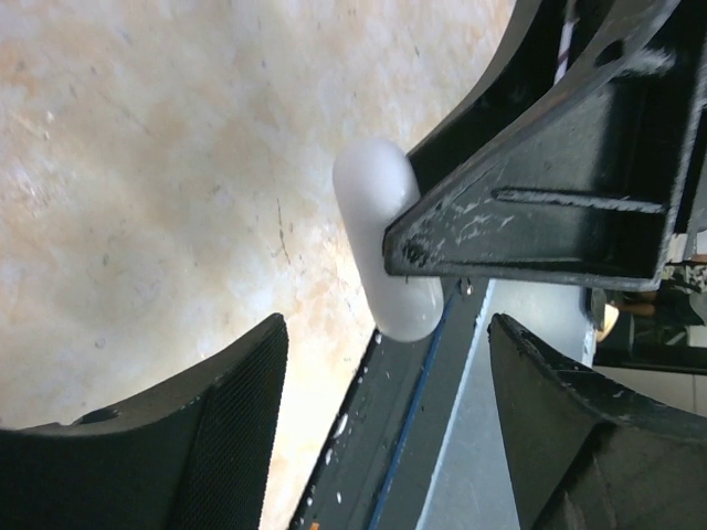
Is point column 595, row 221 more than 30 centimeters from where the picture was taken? No.
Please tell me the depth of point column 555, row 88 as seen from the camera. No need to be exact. 13 centimeters.
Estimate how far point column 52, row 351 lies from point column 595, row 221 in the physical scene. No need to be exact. 17 centimeters.
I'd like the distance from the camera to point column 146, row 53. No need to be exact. 18 centimeters.
